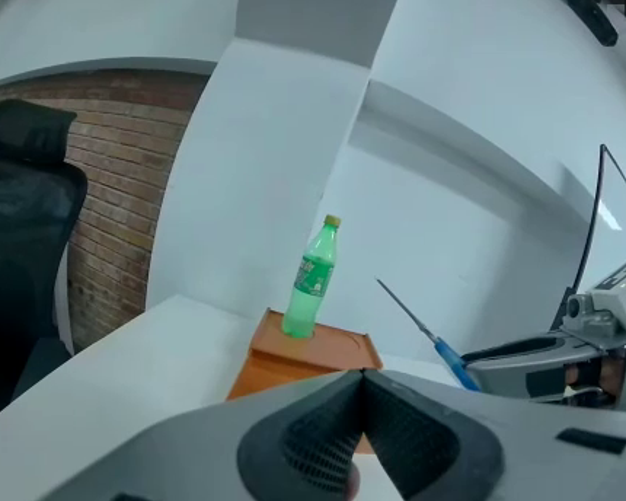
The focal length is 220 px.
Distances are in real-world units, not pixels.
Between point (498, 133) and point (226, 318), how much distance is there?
37.00 inches

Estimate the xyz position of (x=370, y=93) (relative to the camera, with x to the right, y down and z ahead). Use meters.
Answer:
(0.153, -0.472, 0.568)

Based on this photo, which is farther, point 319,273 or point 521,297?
point 521,297

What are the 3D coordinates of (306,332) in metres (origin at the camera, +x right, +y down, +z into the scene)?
(-0.016, 0.158, 0.408)

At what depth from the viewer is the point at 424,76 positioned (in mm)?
486

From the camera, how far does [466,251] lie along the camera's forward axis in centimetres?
67.7

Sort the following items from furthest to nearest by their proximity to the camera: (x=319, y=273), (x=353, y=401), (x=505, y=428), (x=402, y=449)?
(x=319, y=273), (x=353, y=401), (x=402, y=449), (x=505, y=428)

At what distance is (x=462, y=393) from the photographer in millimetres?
65

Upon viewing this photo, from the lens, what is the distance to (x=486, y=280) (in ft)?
2.240

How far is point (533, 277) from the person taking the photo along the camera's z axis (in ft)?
2.180

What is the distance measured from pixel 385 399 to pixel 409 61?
0.770 metres

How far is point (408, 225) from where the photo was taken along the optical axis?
0.682 m

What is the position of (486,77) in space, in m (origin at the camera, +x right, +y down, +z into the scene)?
(0.526, -0.580, 0.468)

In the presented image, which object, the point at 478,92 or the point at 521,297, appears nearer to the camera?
the point at 478,92

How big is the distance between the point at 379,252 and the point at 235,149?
0.515 metres

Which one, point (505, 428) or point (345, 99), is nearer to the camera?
point (505, 428)

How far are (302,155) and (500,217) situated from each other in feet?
2.482

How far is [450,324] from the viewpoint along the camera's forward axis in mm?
712

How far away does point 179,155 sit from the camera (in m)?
0.526

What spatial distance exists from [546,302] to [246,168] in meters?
1.341

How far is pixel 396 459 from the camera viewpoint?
6.8 centimetres

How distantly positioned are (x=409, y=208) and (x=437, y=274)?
0.257 m

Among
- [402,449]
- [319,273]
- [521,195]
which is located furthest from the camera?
[521,195]
